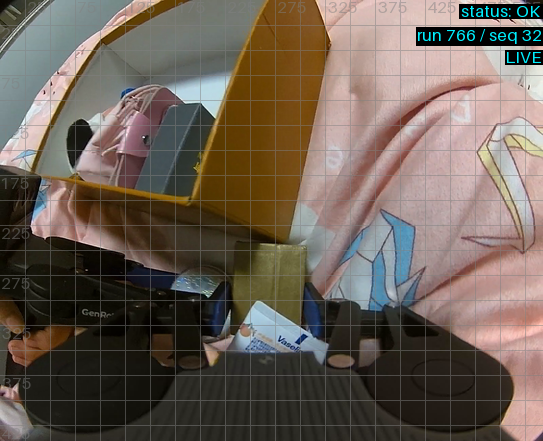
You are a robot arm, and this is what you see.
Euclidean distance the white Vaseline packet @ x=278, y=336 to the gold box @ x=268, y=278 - 3.0 centimeters
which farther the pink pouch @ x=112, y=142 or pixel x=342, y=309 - the pink pouch @ x=112, y=142
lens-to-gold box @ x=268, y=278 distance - 12.5 centimeters
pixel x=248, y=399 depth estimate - 4.3 centimeters
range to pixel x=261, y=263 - 12.7 centimeters
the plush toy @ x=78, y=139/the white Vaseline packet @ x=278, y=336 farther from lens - the plush toy
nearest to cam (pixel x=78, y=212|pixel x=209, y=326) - pixel x=209, y=326
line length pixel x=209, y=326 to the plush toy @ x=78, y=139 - 25.2 centimeters
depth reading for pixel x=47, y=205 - 24.1 centimeters
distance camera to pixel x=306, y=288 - 12.4 centimeters
